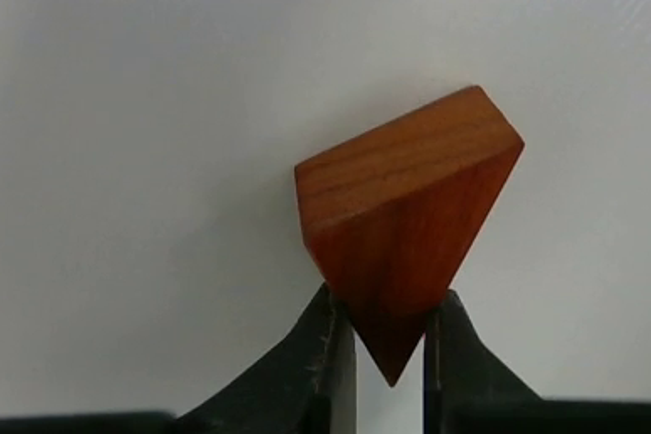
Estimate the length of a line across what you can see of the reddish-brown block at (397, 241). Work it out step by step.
Physical size ≈ 3.8 cm
Opposite edges: (328, 284), (509, 174)
Size in the image = √((509 - 328)² + (284 - 174)²) = 212 px
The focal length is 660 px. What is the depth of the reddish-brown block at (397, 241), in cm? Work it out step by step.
Depth = focal length × physical size / size in the image = 660 × 3.8 / 212 = 11.8 cm
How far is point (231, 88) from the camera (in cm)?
12.3
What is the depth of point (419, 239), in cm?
12.0
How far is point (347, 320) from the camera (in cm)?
12.3
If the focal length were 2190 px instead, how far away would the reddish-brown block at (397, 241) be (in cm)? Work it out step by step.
Depth = focal length × physical size / size in the image = 2190 × 3.8 / 212 = 39.3 cm
